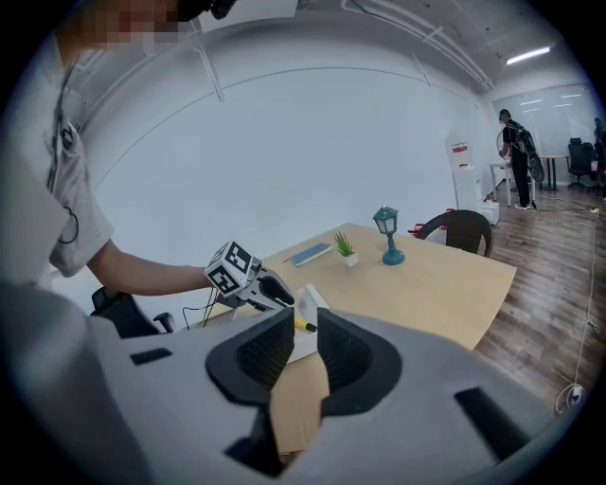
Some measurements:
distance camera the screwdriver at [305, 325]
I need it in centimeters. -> 31.3 centimeters
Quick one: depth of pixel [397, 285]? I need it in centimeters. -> 33.7 centimeters
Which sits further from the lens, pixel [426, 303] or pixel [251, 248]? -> Pixel [251, 248]
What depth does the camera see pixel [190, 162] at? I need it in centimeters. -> 80.6 centimeters
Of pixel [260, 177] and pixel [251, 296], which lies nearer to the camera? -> Pixel [251, 296]
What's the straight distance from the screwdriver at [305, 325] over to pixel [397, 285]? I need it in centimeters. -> 26.3 centimeters
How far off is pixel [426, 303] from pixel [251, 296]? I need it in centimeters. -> 38.0 centimeters
